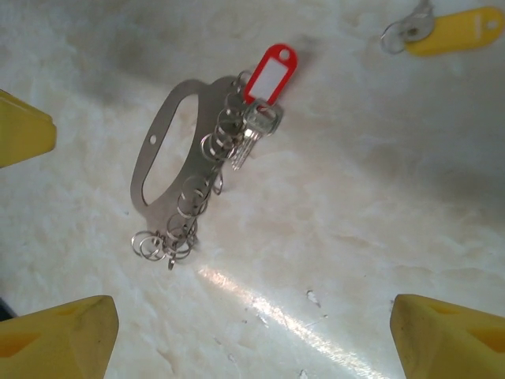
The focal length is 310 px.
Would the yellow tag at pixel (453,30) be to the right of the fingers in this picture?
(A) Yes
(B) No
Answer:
A
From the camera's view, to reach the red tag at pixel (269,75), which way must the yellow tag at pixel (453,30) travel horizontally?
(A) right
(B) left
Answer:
B
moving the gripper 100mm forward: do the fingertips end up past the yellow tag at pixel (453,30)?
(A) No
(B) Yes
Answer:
A
